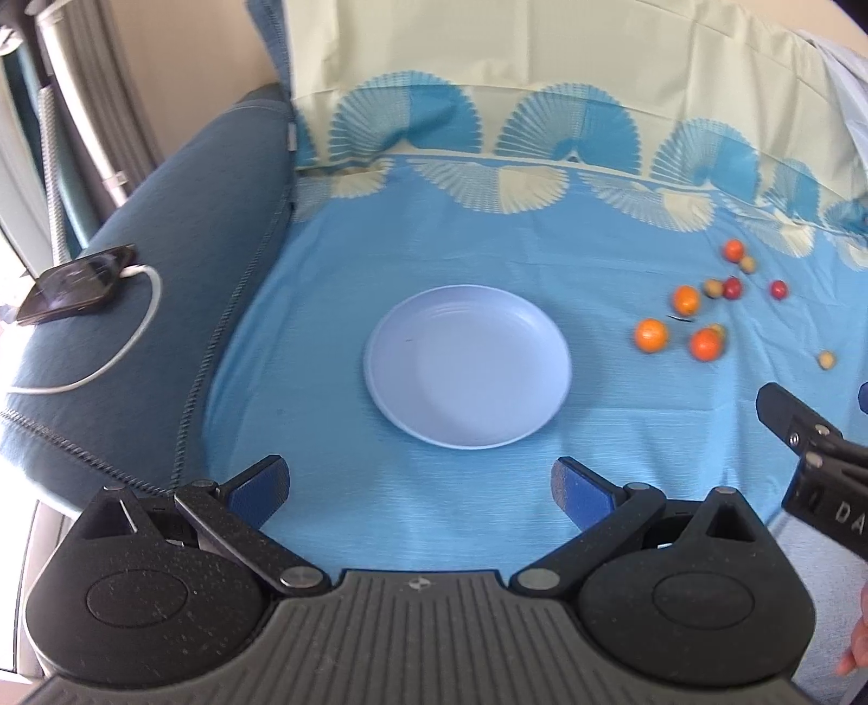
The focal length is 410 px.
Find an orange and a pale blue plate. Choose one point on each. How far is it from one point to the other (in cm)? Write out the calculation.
Orange: pixel (652, 336), depth ≈ 38.8 cm
Pale blue plate: pixel (471, 368), depth ≈ 39.9 cm
Offset in the image plane ≈ 20.3 cm
Depth offset = 39.9 − 38.8 = 1.1 cm
Straight-line distance = √(offset in the image plane² + depth offset²) = √(20.3² + 1.1²) = 20.3 cm
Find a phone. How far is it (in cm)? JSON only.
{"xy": [82, 284], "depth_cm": 26.7}
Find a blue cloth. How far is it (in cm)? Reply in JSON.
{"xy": [375, 498], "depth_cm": 32.9}
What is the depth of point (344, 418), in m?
0.375
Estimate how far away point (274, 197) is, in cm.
52.7
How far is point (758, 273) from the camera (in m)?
0.472
